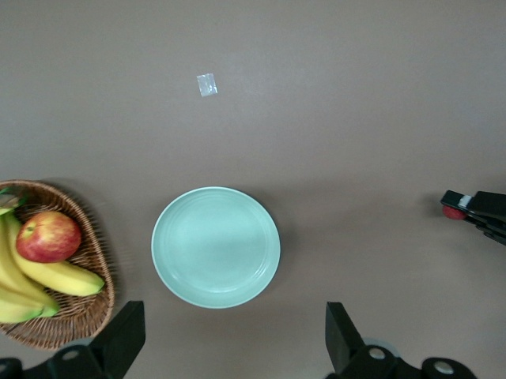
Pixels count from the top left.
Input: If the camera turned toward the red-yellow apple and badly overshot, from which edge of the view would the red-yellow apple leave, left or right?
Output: right
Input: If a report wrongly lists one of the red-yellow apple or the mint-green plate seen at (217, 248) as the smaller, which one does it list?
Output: the mint-green plate
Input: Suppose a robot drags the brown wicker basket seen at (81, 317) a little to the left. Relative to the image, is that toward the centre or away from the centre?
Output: away from the centre
